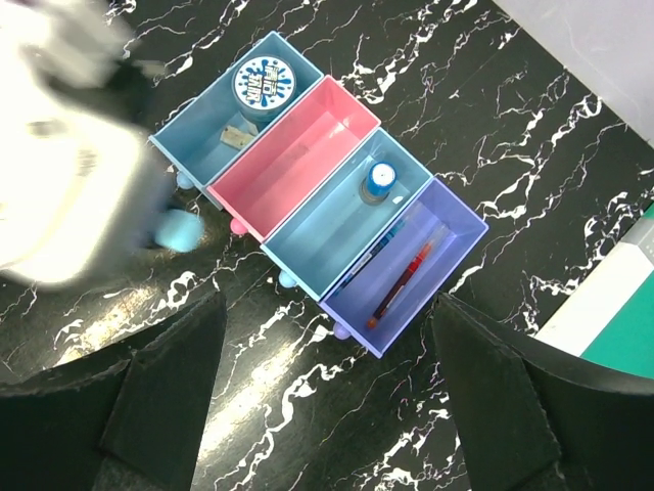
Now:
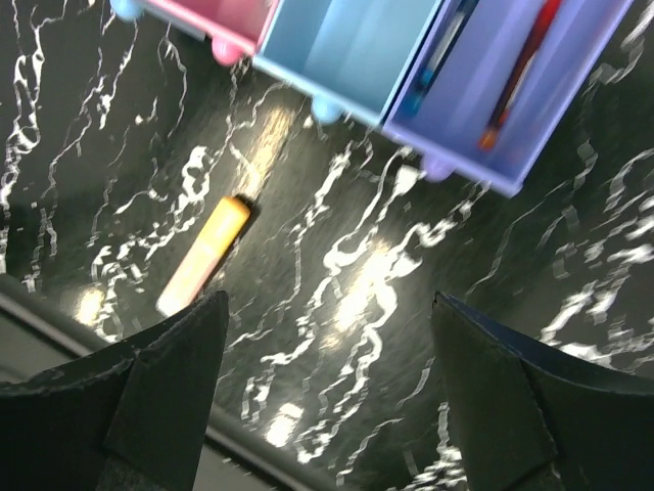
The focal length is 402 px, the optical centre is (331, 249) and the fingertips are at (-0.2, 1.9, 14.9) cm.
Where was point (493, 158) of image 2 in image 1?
[372, 334]
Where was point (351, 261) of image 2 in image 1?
[270, 378]
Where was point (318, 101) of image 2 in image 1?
[283, 274]
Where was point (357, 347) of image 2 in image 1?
[256, 445]
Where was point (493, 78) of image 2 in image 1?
[380, 290]
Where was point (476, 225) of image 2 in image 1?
[356, 373]
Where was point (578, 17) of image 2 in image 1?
[427, 273]
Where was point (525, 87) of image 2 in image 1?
[396, 300]
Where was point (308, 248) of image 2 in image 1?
[243, 361]
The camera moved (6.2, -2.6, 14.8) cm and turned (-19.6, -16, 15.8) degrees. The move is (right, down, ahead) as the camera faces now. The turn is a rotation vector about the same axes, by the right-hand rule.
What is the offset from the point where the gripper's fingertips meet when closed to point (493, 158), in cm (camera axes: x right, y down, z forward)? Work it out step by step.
Match in image 1: (372, 334)
Lens distortion: small
With the camera's turn undone = (372, 334) rotated by (19.6, 16, -15.8) degrees = (495, 165)
Disparity in y = 165 - 158 = 7 px, too small to triangulate
Estimated depth ~ 25.2 cm
Right of the camera = (x - centre x) * depth / focal length = (493 - 331) * 25.2 / 402 = 10.2 cm
Down from the camera = (y - centre y) * depth / focal length = (158 - 249) * 25.2 / 402 = -5.7 cm
Offset = (right, down, depth) - fingertips = (10.2, -5.7, 25.2) - (-0.2, 1.9, 14.9) = (10.4, -7.6, 10.3) cm
Between the fingers? no
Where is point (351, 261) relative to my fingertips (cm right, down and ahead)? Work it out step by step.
Match in image 1: (270, 378)
Lens distortion: small
With the camera's turn undone = (270, 378) rotated by (19.6, 16, -15.8) degrees = (400, 233)
Disparity in x = 400 - 351 = 49 px
Pixels from centre = 400 - 331 = 69 px
Depth = (focal length * move right - pixels from centre * move ahead) / disparity = (402 * 6.2 - 69 * 14.8) / 49 = (2492.4 - 1021.2) / 49 = 1471.2 / 49 = 30.0 cm
Right of the camera = (x - centre x) * depth / focal length = (351 - 331) * 30.0 / 402 = 1.5 cm
Down from the camera = (y - centre y) * depth / focal length = (261 - 249) * 30.0 / 402 = 0.9 cm
Offset = (right, down, depth) - fingertips = (1.5, 0.9, 30.0) - (-0.2, 1.9, 14.9) = (1.7, -1.0, 15.1) cm
Between the fingers? no
